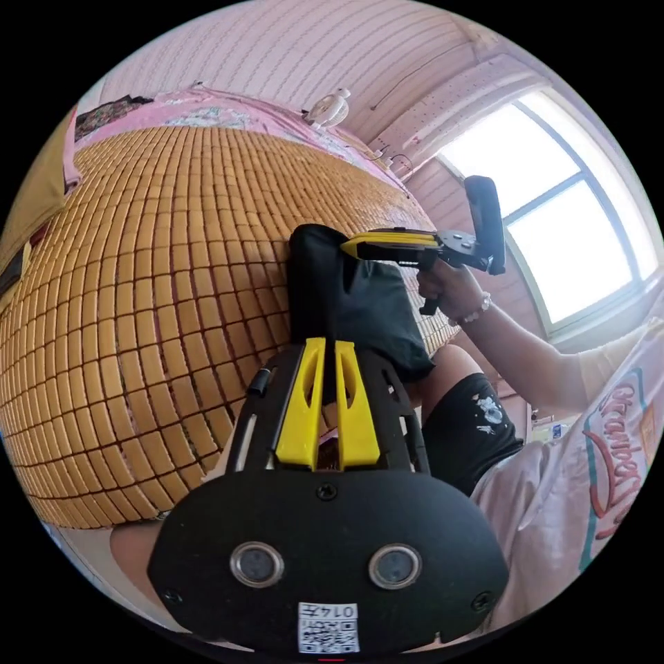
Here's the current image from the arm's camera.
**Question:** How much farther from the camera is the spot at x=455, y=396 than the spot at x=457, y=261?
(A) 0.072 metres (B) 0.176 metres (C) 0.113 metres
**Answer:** B

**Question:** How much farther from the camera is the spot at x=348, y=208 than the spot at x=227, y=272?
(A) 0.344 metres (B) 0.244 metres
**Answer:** B

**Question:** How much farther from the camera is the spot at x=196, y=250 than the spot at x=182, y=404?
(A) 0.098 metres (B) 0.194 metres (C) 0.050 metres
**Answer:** C

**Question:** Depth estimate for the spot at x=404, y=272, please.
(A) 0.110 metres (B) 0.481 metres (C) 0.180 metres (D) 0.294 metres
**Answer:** B

